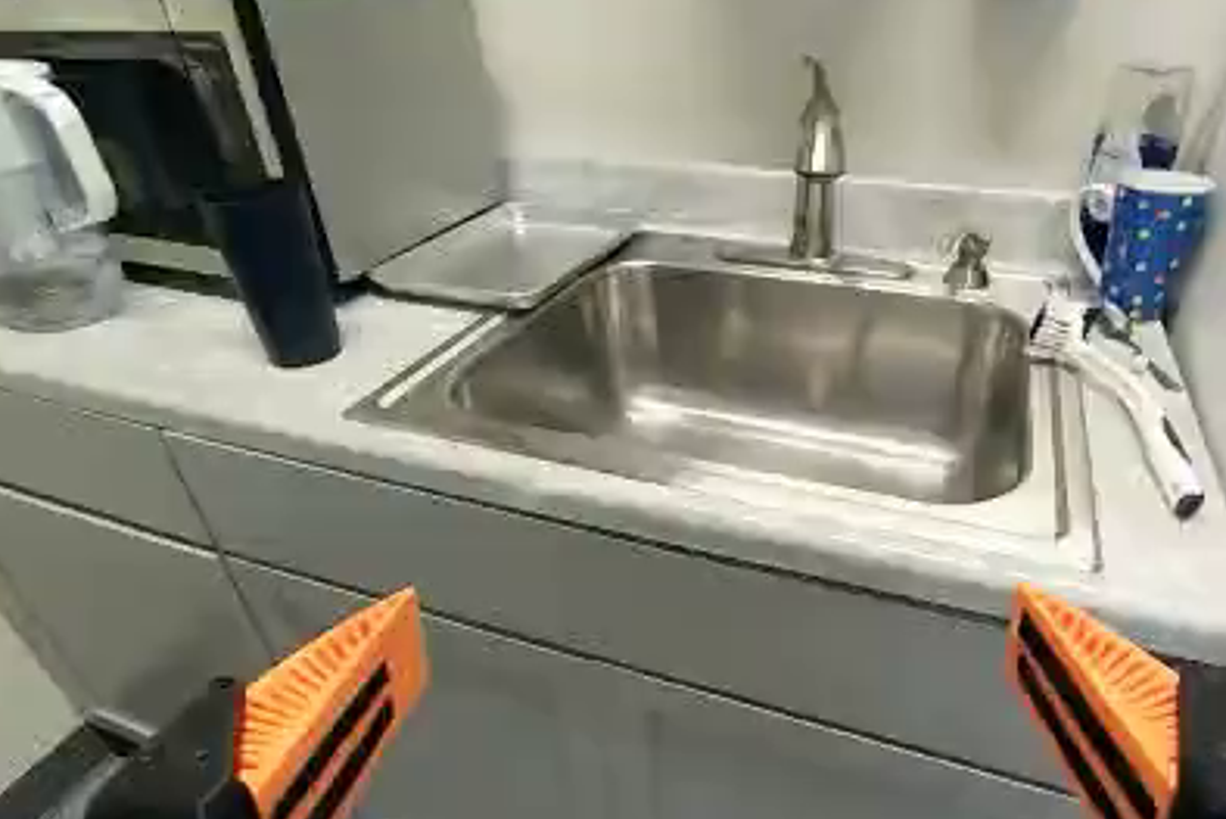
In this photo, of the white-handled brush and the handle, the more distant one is the handle.
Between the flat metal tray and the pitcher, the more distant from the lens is the flat metal tray.
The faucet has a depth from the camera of 0.889 metres.
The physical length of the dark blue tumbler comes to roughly 0.169 metres.
